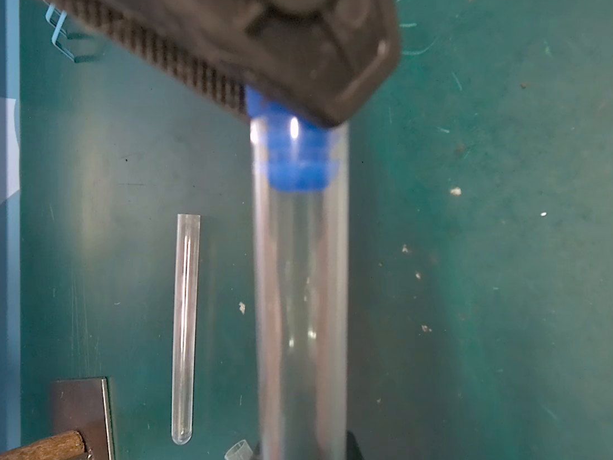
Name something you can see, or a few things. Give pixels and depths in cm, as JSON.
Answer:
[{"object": "spare tube", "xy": [187, 329], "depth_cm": 25.6}, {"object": "bench", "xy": [583, 272], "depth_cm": 12.7}]

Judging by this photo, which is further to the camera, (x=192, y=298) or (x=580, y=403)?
(x=192, y=298)

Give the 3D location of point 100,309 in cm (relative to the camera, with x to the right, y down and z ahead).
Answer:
(-18.9, 6.8, 33.9)

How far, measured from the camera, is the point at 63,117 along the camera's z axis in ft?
1.307

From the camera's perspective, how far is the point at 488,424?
14.5 cm

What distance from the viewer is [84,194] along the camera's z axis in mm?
361

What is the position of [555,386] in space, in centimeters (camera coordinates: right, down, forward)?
(8.7, 5.1, 13.2)

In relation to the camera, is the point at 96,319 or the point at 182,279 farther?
the point at 96,319

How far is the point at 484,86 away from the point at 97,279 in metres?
0.342

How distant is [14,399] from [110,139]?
382 millimetres

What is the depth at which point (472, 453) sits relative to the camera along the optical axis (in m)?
0.148

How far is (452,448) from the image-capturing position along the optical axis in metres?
0.153

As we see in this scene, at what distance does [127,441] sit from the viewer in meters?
0.309

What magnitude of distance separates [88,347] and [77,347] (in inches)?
1.02

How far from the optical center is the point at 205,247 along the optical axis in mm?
248

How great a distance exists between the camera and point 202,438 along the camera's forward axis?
24.9cm

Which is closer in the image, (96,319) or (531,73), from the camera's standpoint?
(531,73)

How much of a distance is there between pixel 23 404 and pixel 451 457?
0.530 m
